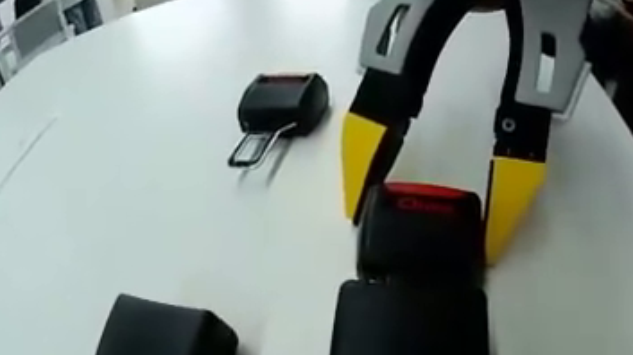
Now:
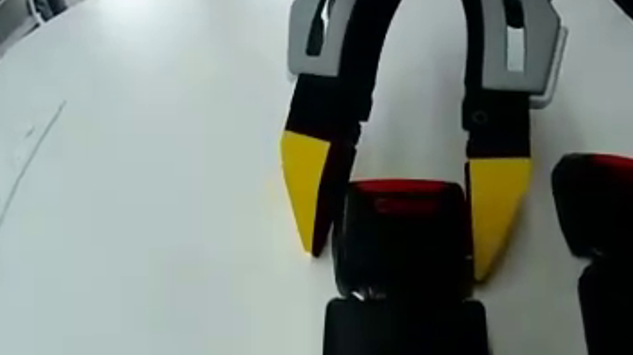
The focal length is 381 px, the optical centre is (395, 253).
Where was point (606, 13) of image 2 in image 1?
hidden
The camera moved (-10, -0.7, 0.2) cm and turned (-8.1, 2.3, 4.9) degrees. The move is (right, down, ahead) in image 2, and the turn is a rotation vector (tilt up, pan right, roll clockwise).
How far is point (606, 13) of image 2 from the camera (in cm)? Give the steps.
In image 1: hidden, so can't triangulate
Depth ≈ 30.2 cm
